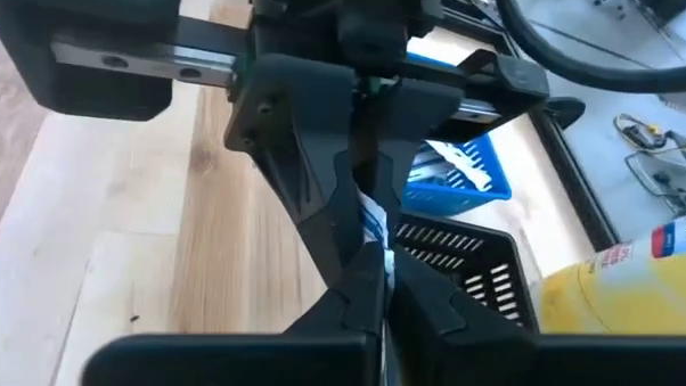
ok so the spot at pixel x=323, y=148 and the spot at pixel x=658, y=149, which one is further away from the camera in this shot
The spot at pixel x=658, y=149
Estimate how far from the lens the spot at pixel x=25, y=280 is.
18.8 centimeters
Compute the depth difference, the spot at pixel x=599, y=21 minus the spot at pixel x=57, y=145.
333.9 centimeters
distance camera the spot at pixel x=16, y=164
21.6 centimeters
